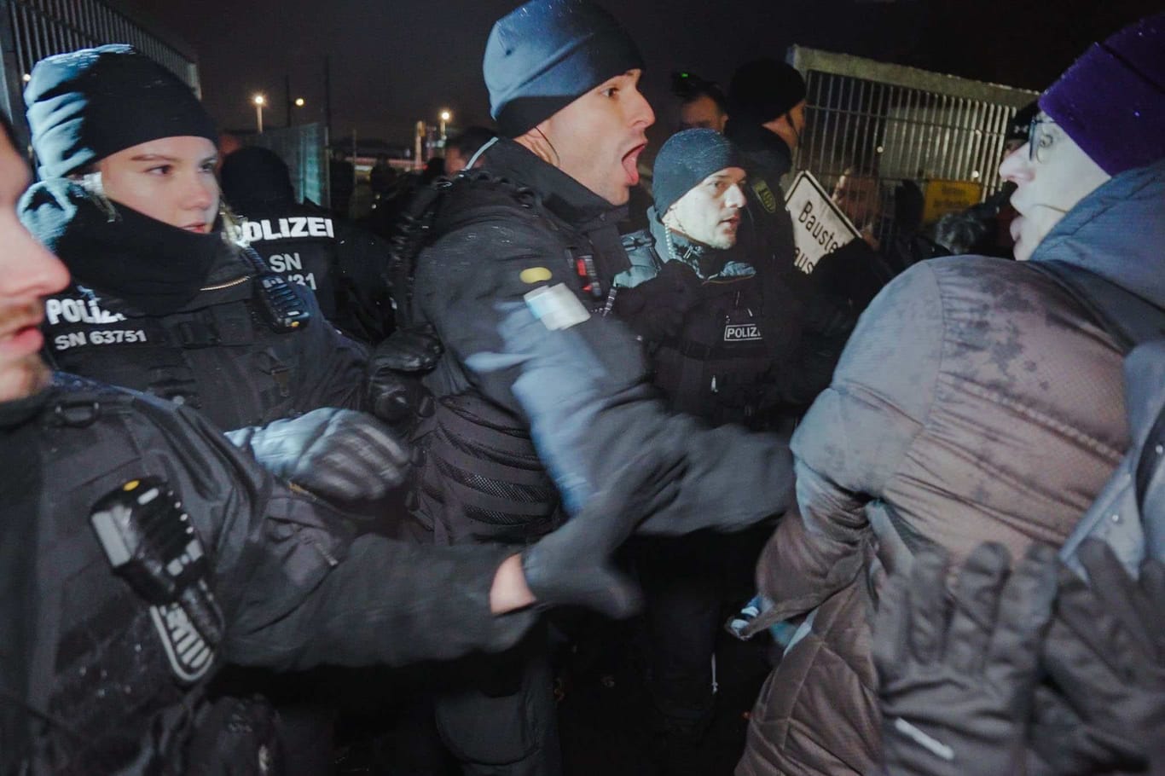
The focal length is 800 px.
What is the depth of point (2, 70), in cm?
148.5
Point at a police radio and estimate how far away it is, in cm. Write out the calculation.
Pixel: (162, 568)
Endpoints: (124, 483), (206, 668)
Span in the image = sqrt((206 - 124)^2 + (668 - 483)^2) = 202 px
Physical span: about 18.2 cm
Distance from the camera = focal length * physical span / span in the image = 800 * 18.2 / 202 = 72.1 cm
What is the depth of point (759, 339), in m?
1.877
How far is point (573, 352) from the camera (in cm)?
89.7
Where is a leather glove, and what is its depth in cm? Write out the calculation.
Pixel: (331, 454)
Endpoints: (226, 435), (406, 465)
Span in the image = sqrt((406 - 226)^2 + (465 - 435)^2) = 182 px
Physical span: about 21.5 cm
Distance from the camera = focal length * physical span / span in the image = 800 * 21.5 / 182 = 94.5 cm
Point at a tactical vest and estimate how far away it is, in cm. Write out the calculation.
Pixel: (465, 425)
Endpoints: (479, 170), (486, 541)
Span in the image = sqrt((486 - 479)^2 + (541 - 170)^2) = 371 px
Physical span: about 56.2 cm
Distance from the camera = focal length * physical span / span in the image = 800 * 56.2 / 371 = 121.2 cm
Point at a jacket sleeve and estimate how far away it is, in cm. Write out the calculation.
Pixel: (582, 381)
Endpoints: (426, 251), (754, 521)
Span in the image = sqrt((754 - 426)^2 + (521 - 251)^2) = 425 px
Physical span: about 50.0 cm
Distance from the camera = focal length * physical span / span in the image = 800 * 50.0 / 425 = 94.1 cm
